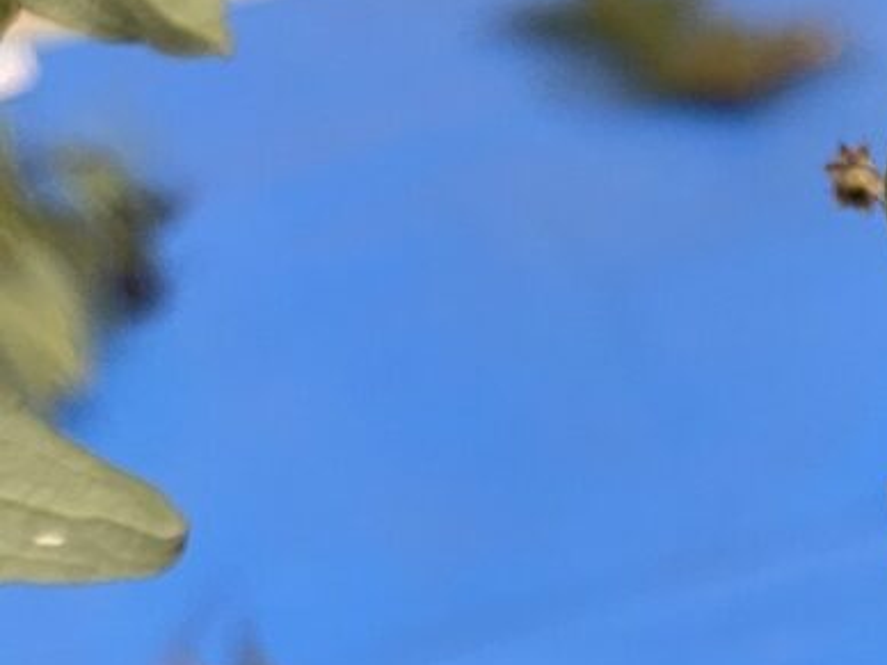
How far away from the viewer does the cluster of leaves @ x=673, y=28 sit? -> 29.1 inches.
